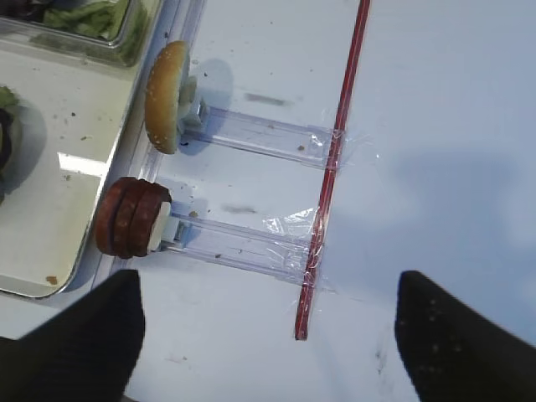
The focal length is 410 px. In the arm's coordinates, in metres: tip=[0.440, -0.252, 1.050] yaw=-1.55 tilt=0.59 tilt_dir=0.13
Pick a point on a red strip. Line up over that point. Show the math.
Red strip: pixel (321, 219)
Going straight down, the gripper lands at: (288, 284)
Error right in the image ≈ 0.030 m
Error up in the image ≈ 0.057 m
Image right, in the arm's axes = (cos(yaw), sin(yaw)) = (cos(-1.55), sin(-1.55)) = (0.021, -1.000)
Image up, in the arm's axes = (-sin(yaw), cos(yaw)) = (1.000, 0.021)
Move = error right × image right + error up × image up = 0.030 × (0.021, -1.000) + 0.057 × (1.000, 0.021) = (0.058, -0.029) m
New position = tip + move = (0.440, -0.252) + (0.058, -0.029) = (0.498, -0.281) m
Distance to move = √(0.058² + (-0.029)²) = 0.065 m
Already lined up (within 0.02 m)? 0.065 ≥ 0.02, so no
